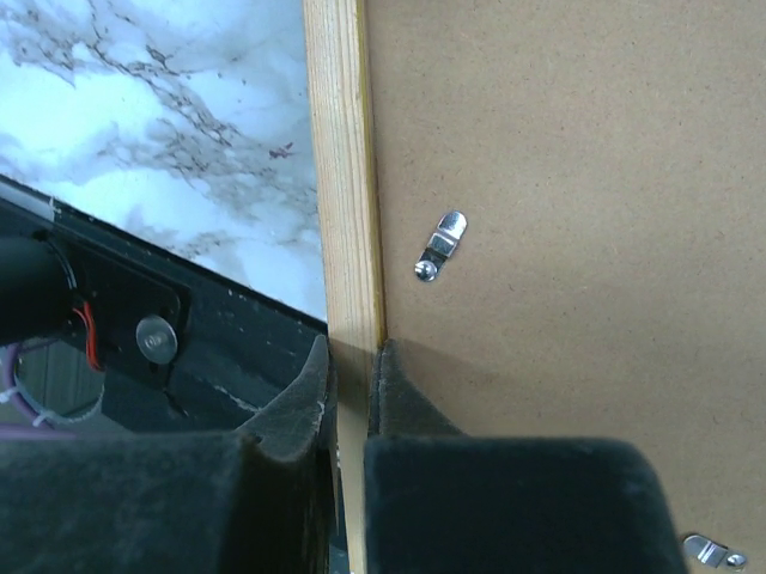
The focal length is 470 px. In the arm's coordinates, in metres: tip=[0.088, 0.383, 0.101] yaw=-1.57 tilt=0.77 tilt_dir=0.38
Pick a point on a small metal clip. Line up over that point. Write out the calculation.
Small metal clip: at (443, 244)
Going straight down, the gripper lands at: (435, 301)
Error right in the picture ≈ 0.024 m
Error up in the picture ≈ 0.034 m
Picture right, in the arm's axes = (cos(yaw), sin(yaw)) = (cos(-1.57), sin(-1.57)) = (0.001, -1.000)
Picture up, in the arm's axes = (-sin(yaw), cos(yaw)) = (1.000, 0.001)
Move = error right * picture right + error up * picture up = 0.024 * (0.001, -1.000) + 0.034 * (1.000, 0.001) = (0.034, -0.024) m
Goal = tip + move = (0.088, 0.383) + (0.034, -0.024) = (0.122, 0.359) m
Distance to move = sqrt(0.034^2 + (-0.024)^2) = 0.042 m
Lined up before moving (within 0.02 m)? 0.042 >= 0.02, so no
